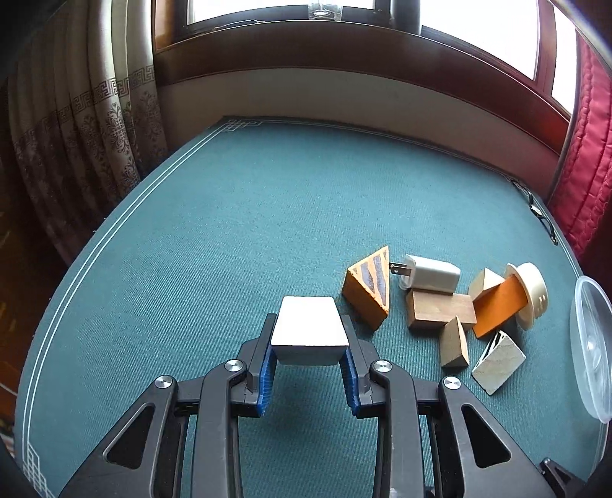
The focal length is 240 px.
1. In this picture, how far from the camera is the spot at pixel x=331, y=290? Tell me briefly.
0.181 m.
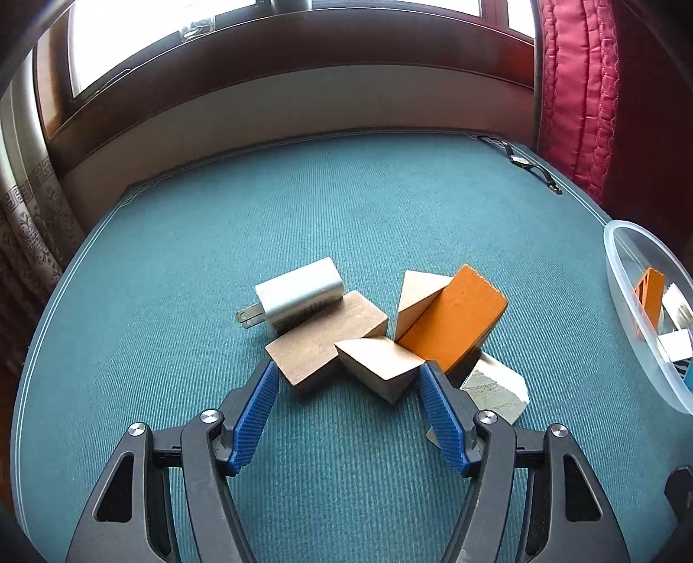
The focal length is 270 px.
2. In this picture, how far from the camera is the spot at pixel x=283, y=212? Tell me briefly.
0.231 m.
